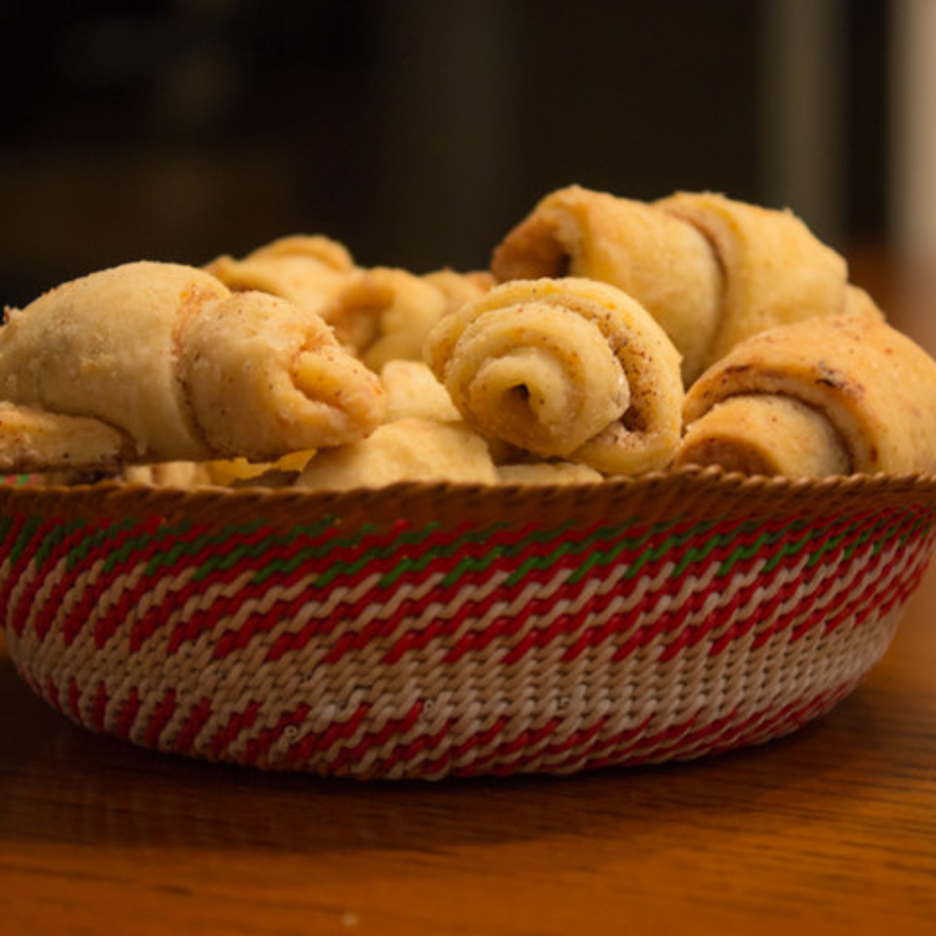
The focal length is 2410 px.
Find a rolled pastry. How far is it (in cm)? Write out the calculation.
Location: (683, 264)
Edge pixels: (511, 233), (843, 291)
Apparent size = √((843 − 511)² + (291 − 233)²) = 337 px
Physical size ≈ 6.0 cm
Depth = focal length × physical size / apparent size = 2410 × 6.0 / 337 = 42.9 cm
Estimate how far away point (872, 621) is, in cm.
37.9
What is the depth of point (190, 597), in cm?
34.7
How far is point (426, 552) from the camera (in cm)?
33.7
